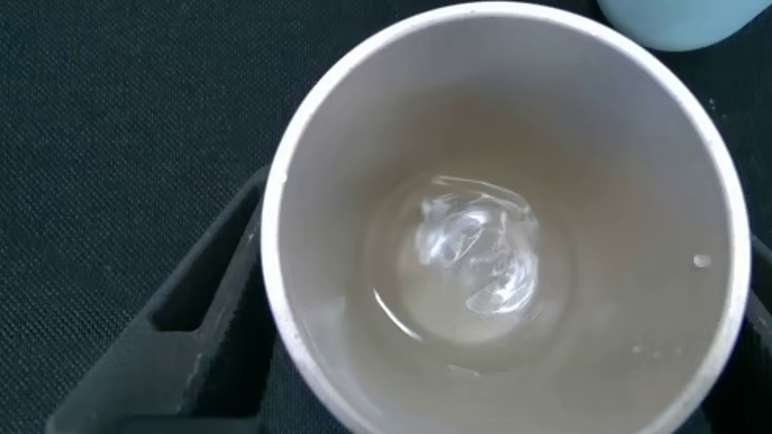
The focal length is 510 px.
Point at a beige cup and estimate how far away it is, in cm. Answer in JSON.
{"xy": [636, 156], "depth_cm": 9.7}
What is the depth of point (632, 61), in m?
0.086
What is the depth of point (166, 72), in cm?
19.1
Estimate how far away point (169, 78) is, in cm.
19.0
